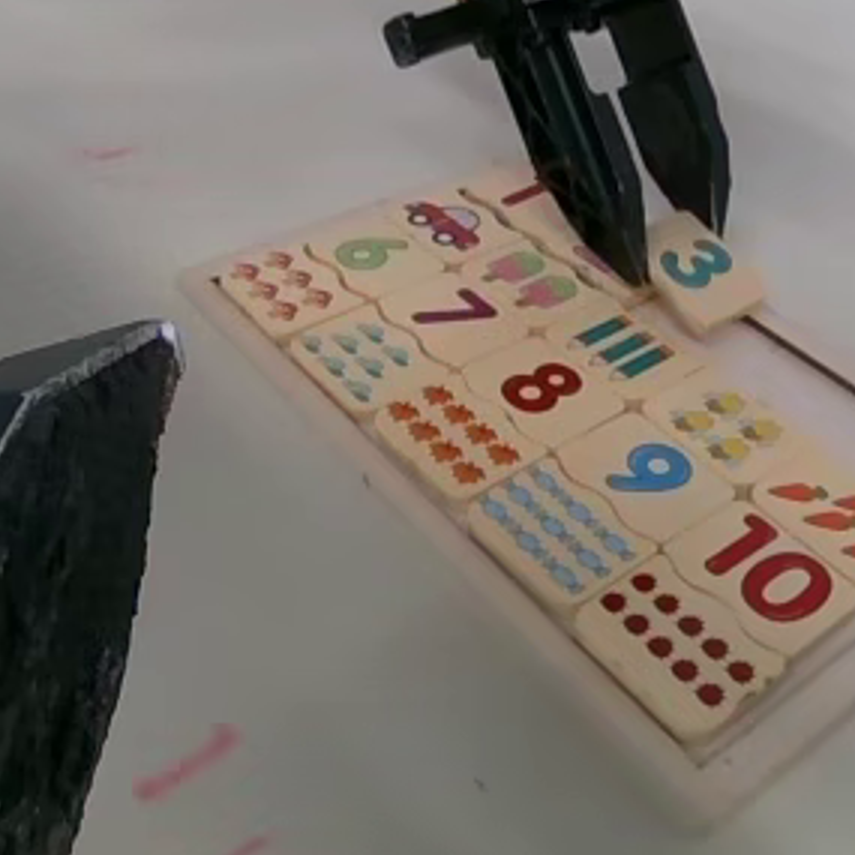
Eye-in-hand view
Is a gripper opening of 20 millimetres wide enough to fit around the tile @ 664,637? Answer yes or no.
no
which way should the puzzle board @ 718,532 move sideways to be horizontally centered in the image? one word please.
left
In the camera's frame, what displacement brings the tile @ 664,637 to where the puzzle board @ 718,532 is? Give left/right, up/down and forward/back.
right: 16 millimetres; up: 16 millimetres; forward: 25 millimetres
